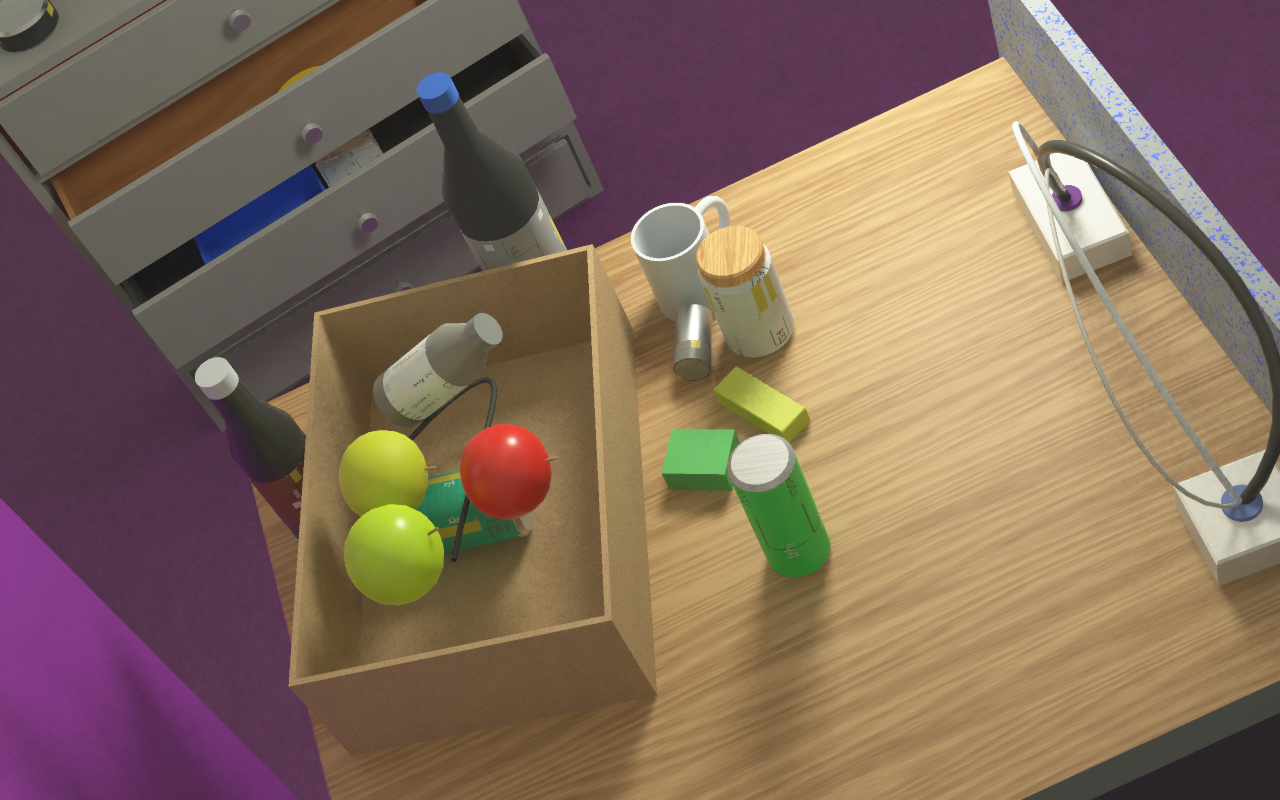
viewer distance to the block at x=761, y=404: 1.6 m.
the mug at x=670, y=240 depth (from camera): 1.7 m.
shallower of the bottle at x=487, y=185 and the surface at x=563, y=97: The bottle at x=487, y=185.
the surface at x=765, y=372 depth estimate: 1.7 m.
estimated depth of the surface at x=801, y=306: 1.7 m.
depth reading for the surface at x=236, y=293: 2.6 m.
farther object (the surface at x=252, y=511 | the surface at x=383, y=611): The surface at x=252, y=511.
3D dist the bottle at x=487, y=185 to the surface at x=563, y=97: 1.1 m.
